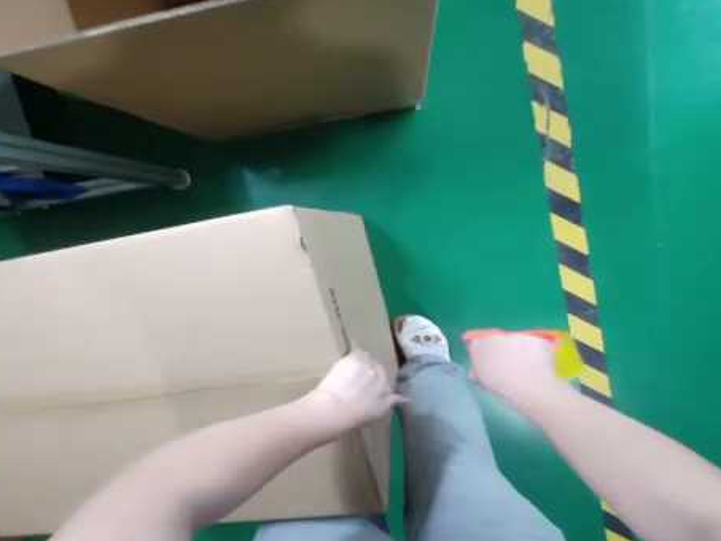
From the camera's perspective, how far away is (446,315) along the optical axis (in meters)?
1.159

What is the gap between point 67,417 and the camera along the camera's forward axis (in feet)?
1.885

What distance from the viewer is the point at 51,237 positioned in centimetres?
128.3

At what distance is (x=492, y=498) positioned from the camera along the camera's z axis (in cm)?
57.9

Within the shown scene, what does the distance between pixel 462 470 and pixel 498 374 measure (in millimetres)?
246

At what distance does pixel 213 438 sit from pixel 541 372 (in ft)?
1.014

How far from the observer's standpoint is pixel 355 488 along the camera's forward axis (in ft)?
1.823

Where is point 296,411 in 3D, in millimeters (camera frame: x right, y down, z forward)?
(-51, 150, 391)

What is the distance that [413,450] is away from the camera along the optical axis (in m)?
0.715

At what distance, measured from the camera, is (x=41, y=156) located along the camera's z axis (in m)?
0.684

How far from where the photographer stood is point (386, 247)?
3.738 ft

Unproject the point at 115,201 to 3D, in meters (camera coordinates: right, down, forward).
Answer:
(-0.583, -0.217, 1.191)

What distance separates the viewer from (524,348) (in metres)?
0.523

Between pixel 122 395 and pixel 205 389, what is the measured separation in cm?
10.5

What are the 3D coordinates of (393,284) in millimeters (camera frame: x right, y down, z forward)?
(70, 46, 1145)

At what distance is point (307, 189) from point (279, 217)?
0.664 m
